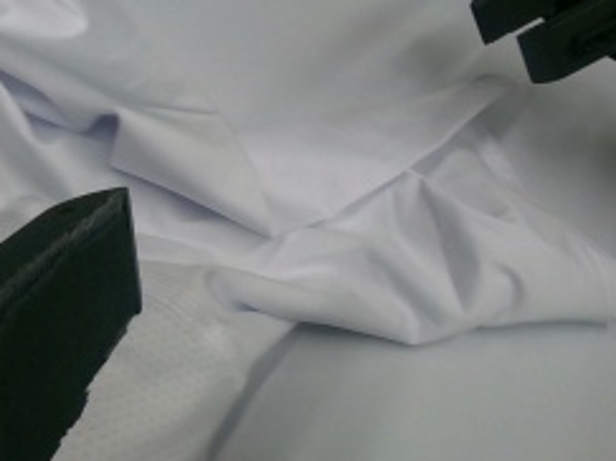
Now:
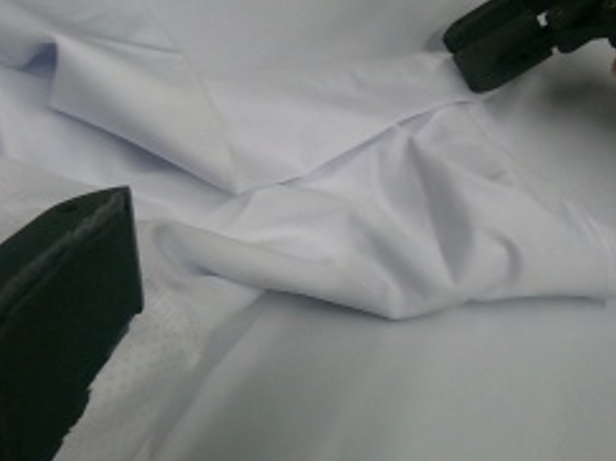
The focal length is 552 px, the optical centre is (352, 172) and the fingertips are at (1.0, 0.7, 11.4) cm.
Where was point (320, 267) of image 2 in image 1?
[345, 300]
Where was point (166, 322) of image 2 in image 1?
[217, 353]
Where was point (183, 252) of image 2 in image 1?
[229, 291]
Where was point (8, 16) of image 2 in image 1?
[73, 89]
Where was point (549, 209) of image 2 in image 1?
[549, 241]
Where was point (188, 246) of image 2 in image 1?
[233, 287]
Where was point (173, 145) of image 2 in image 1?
[215, 195]
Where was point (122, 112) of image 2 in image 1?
[172, 169]
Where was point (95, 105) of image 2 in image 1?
[148, 163]
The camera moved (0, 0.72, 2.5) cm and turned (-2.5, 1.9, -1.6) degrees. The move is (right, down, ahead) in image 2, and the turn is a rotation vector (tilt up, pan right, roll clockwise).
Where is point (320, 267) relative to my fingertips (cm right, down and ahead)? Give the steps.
Match in image 1: (345, 300)
Lens distortion: small
Without the rotation = (345, 300) rotated by (2.5, -1.9, 1.6) degrees = (324, 274)
Shift in y = 274 - 267 = 7 px, too small to triangulate
Depth by eye: about 16.7 cm
Right of the camera = (x - centre x) * depth / focal length = (320 - 352) * 16.7 / 552 = -1.0 cm
Down from the camera = (y - centre y) * depth / focal length = (267 - 172) * 16.7 / 552 = 2.9 cm
Offset = (right, down, depth) - fingertips = (-1.0, 2.9, 16.7) - (1.0, 0.7, 11.4) = (-2.0, 2.2, 5.3) cm
Between the fingers? no
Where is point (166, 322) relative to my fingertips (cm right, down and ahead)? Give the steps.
Match in image 1: (217, 353)
Lens distortion: small
Without the rotation = (217, 353) rotated by (2.5, -1.9, 1.6) degrees = (195, 324)
Shift in x = 195 - 166 = 29 px
Pixels from centre = 195 - 352 = -157 px
Depth = (focal length * move right - pixels from centre * move ahead) / shift = (552 * 0 - (-157) * 2.5) / 29 = (0 - (-392.5)) / 29 = 392.5 / 29 = 13.5 cm
Right of the camera = (x - centre x) * depth / focal length = (166 - 352) * 13.5 / 552 = -4.5 cm
Down from the camera = (y - centre y) * depth / focal length = (322 - 172) * 13.5 / 552 = 3.7 cm
Offset = (right, down, depth) - fingertips = (-4.5, 3.7, 13.5) - (1.0, 0.7, 11.4) = (-5.5, 3.0, 2.1) cm
Between the fingers? no
